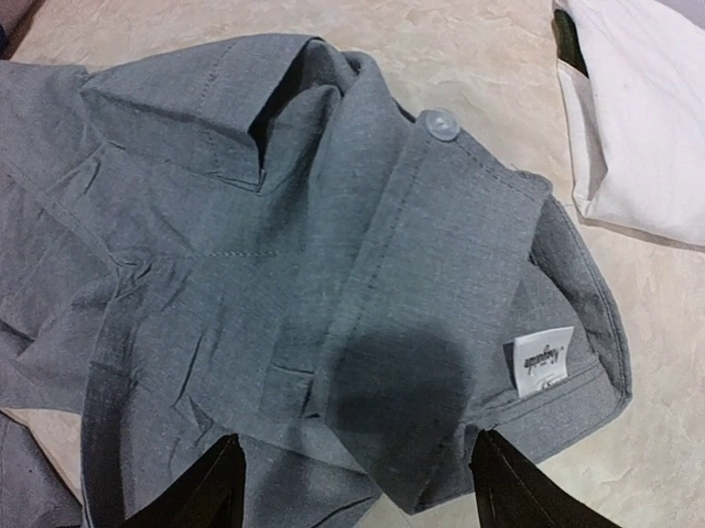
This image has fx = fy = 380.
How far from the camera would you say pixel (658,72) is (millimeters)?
200 millimeters, roughly.

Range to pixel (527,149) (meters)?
0.218 meters.

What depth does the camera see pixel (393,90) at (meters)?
Somewhere near 0.225 meters.

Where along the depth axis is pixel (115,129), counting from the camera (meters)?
The depth is 0.174 meters.

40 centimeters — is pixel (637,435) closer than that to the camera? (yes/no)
Yes

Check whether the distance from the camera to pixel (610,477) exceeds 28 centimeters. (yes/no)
No

